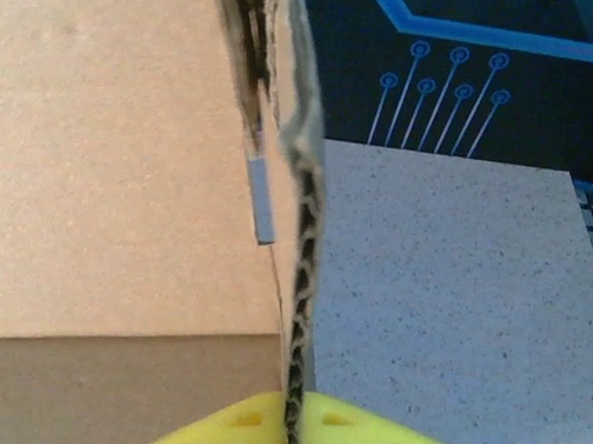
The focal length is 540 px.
Of the two, the spot at pixel [191, 105] and the spot at pixel [413, 162], the farther is the spot at pixel [413, 162].
The photo places the spot at pixel [404, 248] at a depth of 51.1 cm.
Seen from the camera, of the spot at pixel [515, 185] and the spot at pixel [73, 149] the further one is the spot at pixel [515, 185].
The distance of the spot at pixel [24, 167] from the spot at pixel [413, 162] is about 46.3 cm.
Along the camera's viewing axis, the spot at pixel [19, 229] is 18.3 cm out.
Relative to the camera, the spot at pixel [24, 167] sits at a depth of 16.8 cm.
